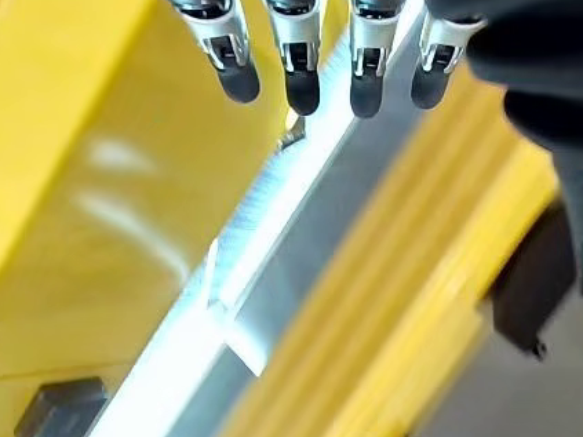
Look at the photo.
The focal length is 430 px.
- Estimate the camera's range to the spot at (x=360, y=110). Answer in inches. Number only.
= 10.3
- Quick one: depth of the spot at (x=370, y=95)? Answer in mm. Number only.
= 240
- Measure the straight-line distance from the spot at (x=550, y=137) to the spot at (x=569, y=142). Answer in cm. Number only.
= 0.3
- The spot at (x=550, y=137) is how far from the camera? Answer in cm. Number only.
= 6.5
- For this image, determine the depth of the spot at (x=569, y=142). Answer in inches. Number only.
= 2.5
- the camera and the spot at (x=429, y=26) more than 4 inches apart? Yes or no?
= Yes.
